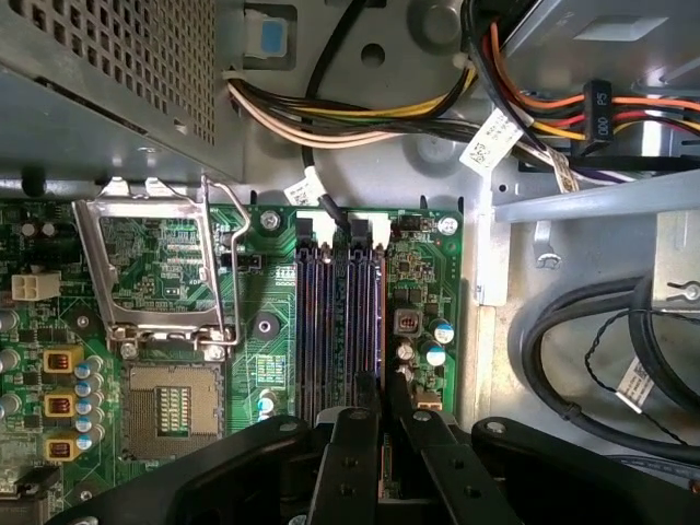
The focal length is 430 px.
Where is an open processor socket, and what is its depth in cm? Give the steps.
Position in the image: (170, 399)
Edge pixels: (125, 411), (222, 411)
Apparent span = 222 − 125 = 97 px
Physical span ≈ 4.0 cm
Distance from the camera = focal length × physical span ÷ apparent span = 430 × 4.0 ÷ 97 = 17.7 cm
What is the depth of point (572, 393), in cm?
19.8
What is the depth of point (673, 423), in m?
0.19
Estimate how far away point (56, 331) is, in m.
0.17
